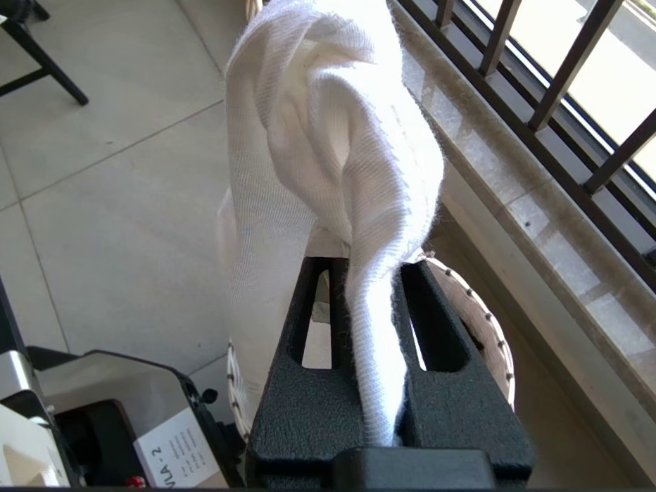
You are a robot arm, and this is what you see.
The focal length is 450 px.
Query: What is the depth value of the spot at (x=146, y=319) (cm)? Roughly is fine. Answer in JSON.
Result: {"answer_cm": 100}
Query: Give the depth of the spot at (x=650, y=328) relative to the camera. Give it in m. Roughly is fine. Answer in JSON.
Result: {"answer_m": 0.65}
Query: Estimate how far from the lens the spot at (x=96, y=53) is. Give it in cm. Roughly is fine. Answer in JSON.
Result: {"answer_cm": 131}
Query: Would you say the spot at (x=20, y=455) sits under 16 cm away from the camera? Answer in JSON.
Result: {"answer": false}
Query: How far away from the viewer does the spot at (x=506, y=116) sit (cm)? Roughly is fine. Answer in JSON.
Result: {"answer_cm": 74}
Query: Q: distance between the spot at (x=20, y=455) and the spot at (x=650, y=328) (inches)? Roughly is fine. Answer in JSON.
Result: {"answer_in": 30}
